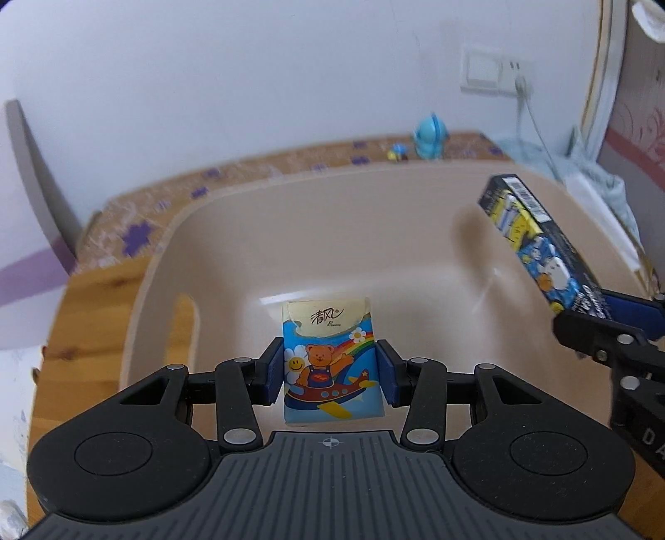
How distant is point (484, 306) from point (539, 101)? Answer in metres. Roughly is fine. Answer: 0.54
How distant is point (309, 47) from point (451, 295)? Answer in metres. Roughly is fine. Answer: 0.39
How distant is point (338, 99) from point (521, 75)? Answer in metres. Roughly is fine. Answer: 0.37
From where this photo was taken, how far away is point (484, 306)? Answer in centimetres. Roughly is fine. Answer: 26
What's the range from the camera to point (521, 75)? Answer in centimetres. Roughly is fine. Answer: 42
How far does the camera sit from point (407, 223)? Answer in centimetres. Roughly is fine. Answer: 24
